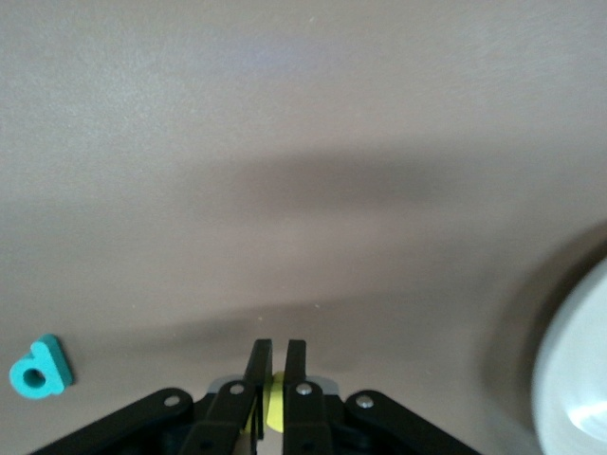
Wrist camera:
What's the straight distance from the small yellow letter at (x=275, y=409) over to the surface at (x=371, y=181)? Roughly is fine.

~114 millimeters

Give me the depth of the surface at (x=519, y=184). Roughly is fine.

~192 millimeters

Does the surface at (x=371, y=181) appear closer to the camera than the small yellow letter at (x=275, y=409) in this picture?

No

Which one is closer up, the surface at (x=471, y=421) or the surface at (x=208, y=113)?

The surface at (x=208, y=113)

